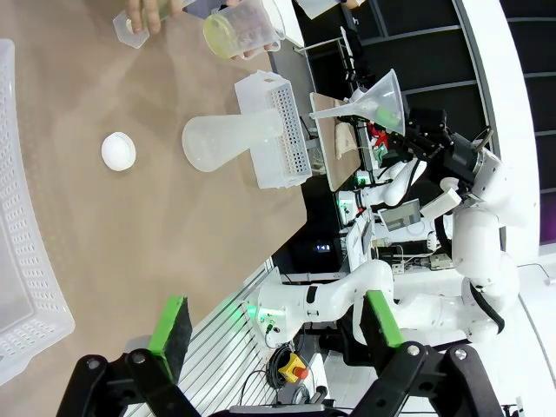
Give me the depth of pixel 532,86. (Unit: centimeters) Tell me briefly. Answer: Pixel 532,86 has a depth from the camera of 330.7 cm.
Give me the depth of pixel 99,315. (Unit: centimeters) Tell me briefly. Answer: Pixel 99,315 has a depth from the camera of 33.7 cm.
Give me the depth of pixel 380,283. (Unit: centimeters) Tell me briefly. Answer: Pixel 380,283 has a depth from the camera of 80.1 cm.
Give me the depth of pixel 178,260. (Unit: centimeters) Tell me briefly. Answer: Pixel 178,260 has a depth from the camera of 48.4 cm.
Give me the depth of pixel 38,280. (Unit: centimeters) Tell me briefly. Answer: Pixel 38,280 has a depth from the camera of 23.2 cm.
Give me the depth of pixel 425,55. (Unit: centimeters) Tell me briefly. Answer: Pixel 425,55 has a depth from the camera of 400.5 cm.
